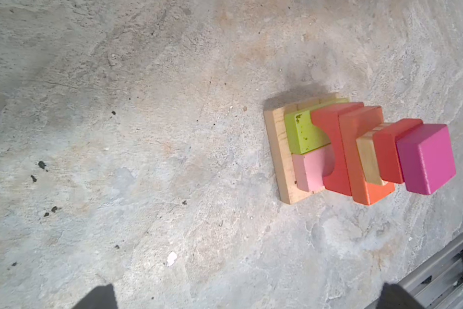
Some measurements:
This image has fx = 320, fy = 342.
In the real world, how wide is the magenta cube at [424, 147]? Use cm. Reply in plain English.

That'd be about 3.3 cm.

